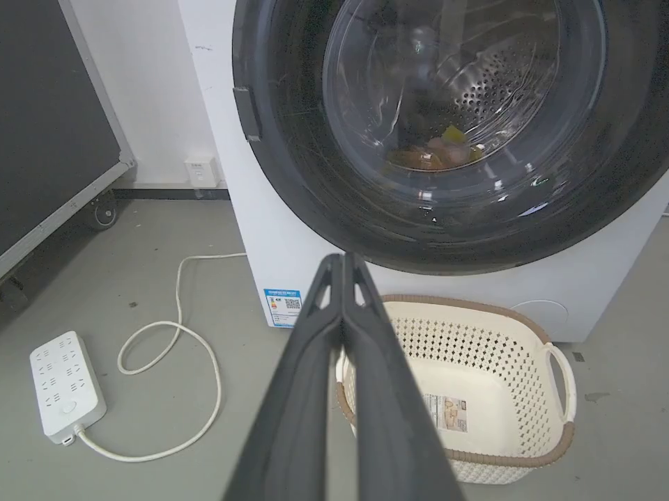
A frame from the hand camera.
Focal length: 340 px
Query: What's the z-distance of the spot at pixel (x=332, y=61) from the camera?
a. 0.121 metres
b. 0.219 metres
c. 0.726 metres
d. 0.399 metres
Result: d. 0.399 metres
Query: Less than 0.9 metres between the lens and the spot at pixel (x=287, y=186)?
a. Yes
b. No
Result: a. Yes
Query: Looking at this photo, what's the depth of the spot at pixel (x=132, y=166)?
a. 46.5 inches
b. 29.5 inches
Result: a. 46.5 inches
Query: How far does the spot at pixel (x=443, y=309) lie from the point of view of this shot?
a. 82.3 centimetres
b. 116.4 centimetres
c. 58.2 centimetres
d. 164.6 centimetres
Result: c. 58.2 centimetres
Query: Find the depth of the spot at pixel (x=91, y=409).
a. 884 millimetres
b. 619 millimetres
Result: b. 619 millimetres
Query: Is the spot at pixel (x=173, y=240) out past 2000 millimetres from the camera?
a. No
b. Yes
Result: a. No
